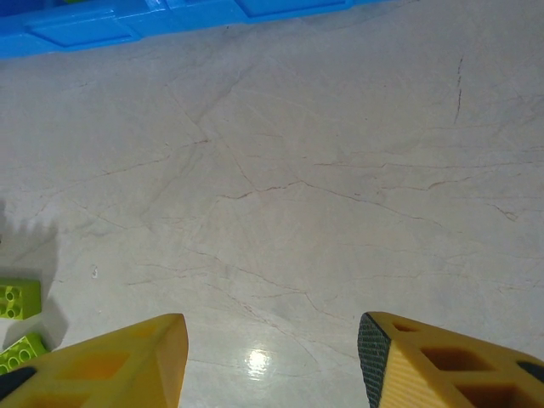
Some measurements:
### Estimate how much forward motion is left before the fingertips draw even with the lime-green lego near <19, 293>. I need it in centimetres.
16 cm

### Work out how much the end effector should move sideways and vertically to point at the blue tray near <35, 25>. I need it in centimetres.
17 cm to the left / 8 cm up

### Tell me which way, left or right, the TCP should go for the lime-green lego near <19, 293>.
Left

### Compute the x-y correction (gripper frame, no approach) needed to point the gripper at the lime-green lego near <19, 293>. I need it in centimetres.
23 cm to the left / 13 cm down

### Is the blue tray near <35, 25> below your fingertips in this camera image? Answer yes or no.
No

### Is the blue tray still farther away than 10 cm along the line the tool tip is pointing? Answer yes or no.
Yes

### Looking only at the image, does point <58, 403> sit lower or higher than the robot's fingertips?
Lower

